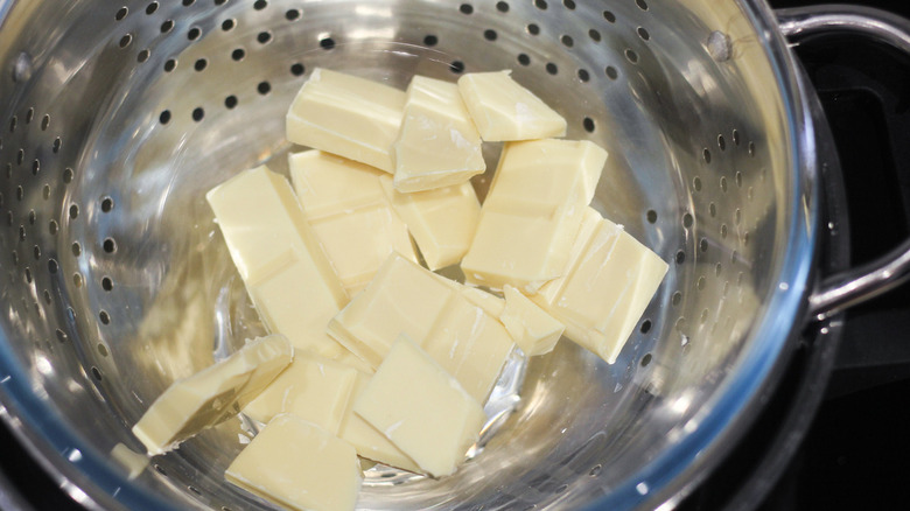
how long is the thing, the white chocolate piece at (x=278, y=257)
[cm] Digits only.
5.0
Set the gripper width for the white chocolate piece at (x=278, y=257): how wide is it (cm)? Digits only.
2.1
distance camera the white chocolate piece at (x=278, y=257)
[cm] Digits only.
26.9
